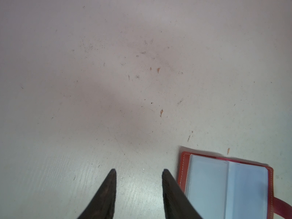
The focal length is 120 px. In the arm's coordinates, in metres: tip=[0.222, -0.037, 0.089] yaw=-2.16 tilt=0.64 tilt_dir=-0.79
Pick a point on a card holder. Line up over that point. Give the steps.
Card holder: pixel (229, 189)
Where the gripper would land: (129, 155)
Gap right in the picture ≈ 0.149 m
Gap up in the picture ≈ -0.050 m
Picture right, in the arm's axes = (cos(yaw), sin(yaw)) = (cos(-2.16), sin(-2.16)) = (-0.556, -0.831)
Picture up, in the arm's axes = (-sin(yaw), cos(yaw)) = (0.831, -0.556)
Move = gap right × picture right + gap up × picture up = 0.149 × (-0.556, -0.831) + (-0.050) × (0.831, -0.556) = (-0.124, -0.096) m
Goal = tip + move = (0.222, -0.037) + (-0.124, -0.096) = (0.098, -0.133) m
Distance to move = √((-0.124)² + (-0.096)²) = 0.157 m
Already lined up (within 0.02 m)? 0.157 ≥ 0.02, so no
